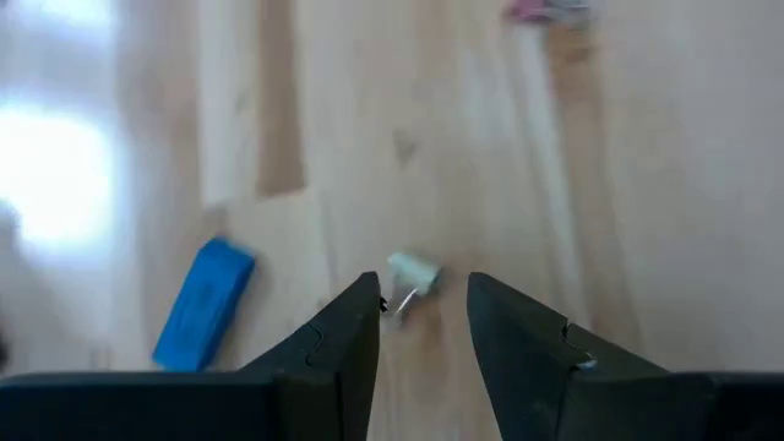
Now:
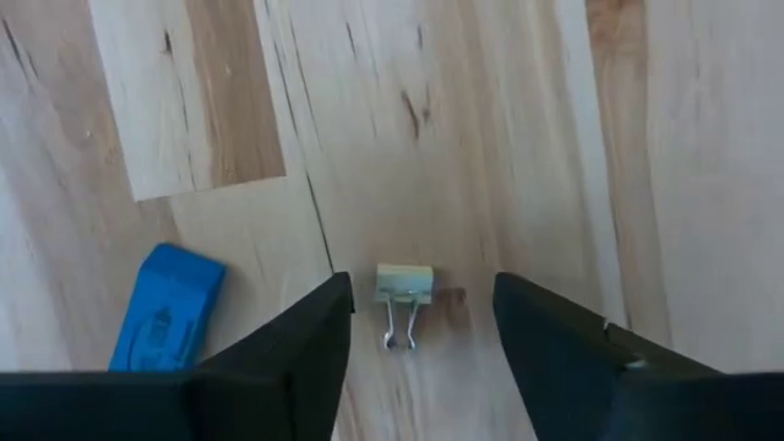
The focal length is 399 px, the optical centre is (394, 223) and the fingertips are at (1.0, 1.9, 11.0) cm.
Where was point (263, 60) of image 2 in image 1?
[303, 111]
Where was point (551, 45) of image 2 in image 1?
[516, 93]
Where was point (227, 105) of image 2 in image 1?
[274, 142]
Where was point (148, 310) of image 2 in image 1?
[197, 286]
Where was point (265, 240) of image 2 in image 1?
[286, 238]
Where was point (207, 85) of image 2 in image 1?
[263, 128]
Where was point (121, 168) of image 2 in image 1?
[201, 184]
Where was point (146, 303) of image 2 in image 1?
[196, 281]
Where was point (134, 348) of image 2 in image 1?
[183, 314]
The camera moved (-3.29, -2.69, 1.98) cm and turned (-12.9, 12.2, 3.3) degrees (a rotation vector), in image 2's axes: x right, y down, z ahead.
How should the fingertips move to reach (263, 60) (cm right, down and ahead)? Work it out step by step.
Same point in image 1: (303, 111)
Lens distortion: small
Without the rotation = (303, 111) rotated by (12.9, -12.2, -3.3) degrees = (182, 0)
Shift in x = 182 − 263 = -81 px
Pixels from centre = 182 − 394 = -212 px
Depth = (focal length × move right − pixels from centre × move ahead) / shift = (399 × (-3.29) − (-212) × 1.98) / (-81) = (-1312.71 − (-419.76)) / (-81) = -892.95 / (-81) = 11.0 cm
Right of the camera = (x − centre x) × depth / focal length = (263 − 394) × 11.0 / 399 = -3.6 cm
Down from the camera = (y − centre y) × depth / focal length = (60 − 223) × 11.0 / 399 = -4.5 cm
From the fingertips = (right, down, depth) − fingertips = (-3.6, -4.5, 11.0) − (1.0, 1.9, 11.0) = (-4.6, -6.4, 0.0) cm
Between the fingers? no
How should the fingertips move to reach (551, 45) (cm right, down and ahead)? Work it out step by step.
Same point in image 1: (516, 93)
Lens distortion: small
Without the rotation = (516, 93) rotated by (12.9, -12.2, -3.3) degrees = (424, -13)
Shift in x = 424 − 551 = -127 px
Pixels from centre = 424 − 394 = 30 px
Depth = (focal length × move right − pixels from centre × move ahead) / shift = (399 × (-3.29) − 30 × 1.98) / (-127) = (-1312.71 − 59.4) / (-127) = -1372.11 / (-127) = 10.8 cm
Right of the camera = (x − centre x) × depth / focal length = (551 − 394) × 10.8 / 399 = 4.2 cm
Down from the camera = (y − centre y) × depth / focal length = (45 − 223) × 10.8 / 399 = -4.8 cm
From the fingertips = (right, down, depth) − fingertips = (4.2, -4.8, 10.8) − (1.0, 1.9, 11.0) = (3.2, -6.7, -0.2) cm
Between the fingers? no
